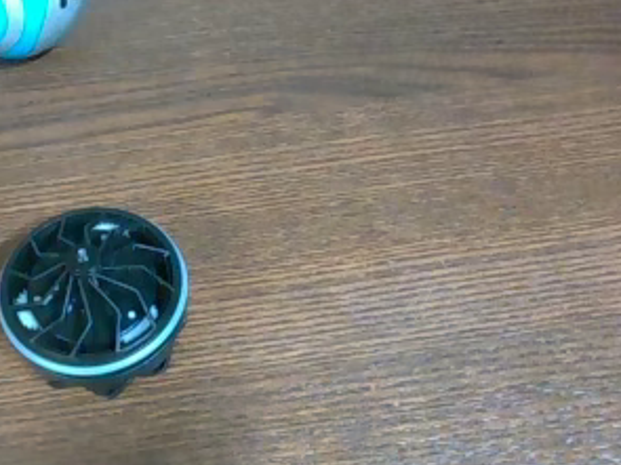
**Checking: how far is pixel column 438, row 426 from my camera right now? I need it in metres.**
0.195

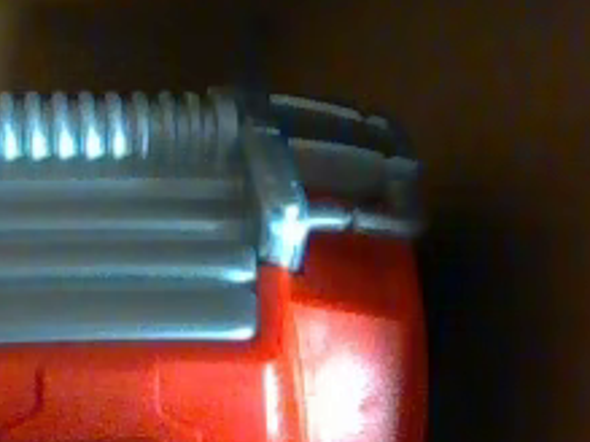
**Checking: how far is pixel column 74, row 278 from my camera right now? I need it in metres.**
0.063

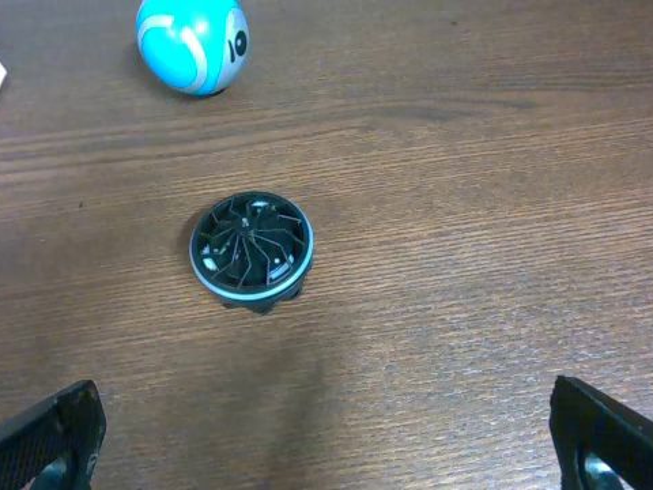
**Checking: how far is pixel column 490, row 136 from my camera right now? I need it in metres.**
0.247

